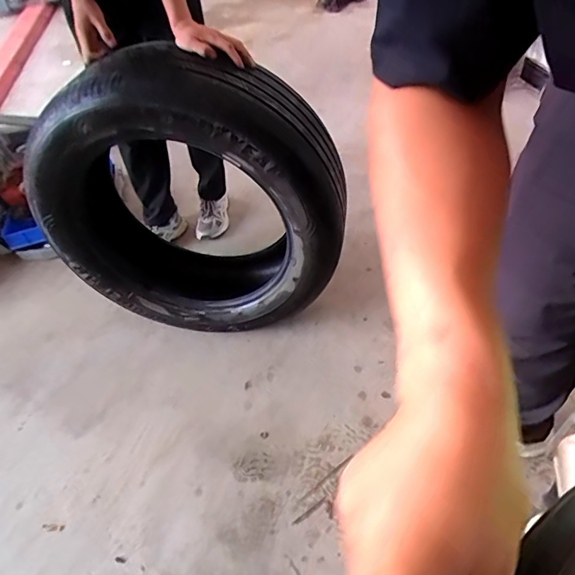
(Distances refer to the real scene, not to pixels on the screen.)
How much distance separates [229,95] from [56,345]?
90.6 cm

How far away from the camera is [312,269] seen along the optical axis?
1058mm

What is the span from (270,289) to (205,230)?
0.536m

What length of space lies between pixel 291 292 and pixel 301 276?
0.059 meters

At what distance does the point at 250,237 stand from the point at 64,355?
771mm

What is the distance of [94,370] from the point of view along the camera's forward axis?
1.254 m

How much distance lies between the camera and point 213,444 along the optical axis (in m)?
1.079

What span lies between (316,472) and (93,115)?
0.845 m

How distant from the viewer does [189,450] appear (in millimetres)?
1073

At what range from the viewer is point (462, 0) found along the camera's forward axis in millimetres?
235

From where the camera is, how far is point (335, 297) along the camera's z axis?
145.5 centimetres

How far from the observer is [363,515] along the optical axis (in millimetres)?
209

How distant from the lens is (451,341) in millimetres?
230

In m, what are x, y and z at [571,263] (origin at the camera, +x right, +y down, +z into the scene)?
(0.351, -0.029, 0.564)

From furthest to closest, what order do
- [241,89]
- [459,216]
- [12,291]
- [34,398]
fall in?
[12,291] > [34,398] > [241,89] > [459,216]

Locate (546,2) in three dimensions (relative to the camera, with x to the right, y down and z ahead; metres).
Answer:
(0.129, -0.142, 0.227)

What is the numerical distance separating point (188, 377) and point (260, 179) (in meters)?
0.591

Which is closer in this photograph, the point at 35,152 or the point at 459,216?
the point at 459,216

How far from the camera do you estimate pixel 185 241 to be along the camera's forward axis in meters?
1.570

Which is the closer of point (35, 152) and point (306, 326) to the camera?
point (35, 152)

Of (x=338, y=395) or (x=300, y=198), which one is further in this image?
(x=338, y=395)

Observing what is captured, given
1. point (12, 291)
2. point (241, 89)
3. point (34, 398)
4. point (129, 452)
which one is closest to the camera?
point (241, 89)

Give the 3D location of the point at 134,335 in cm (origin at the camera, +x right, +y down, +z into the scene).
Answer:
(-43.6, 13.6, 130.0)
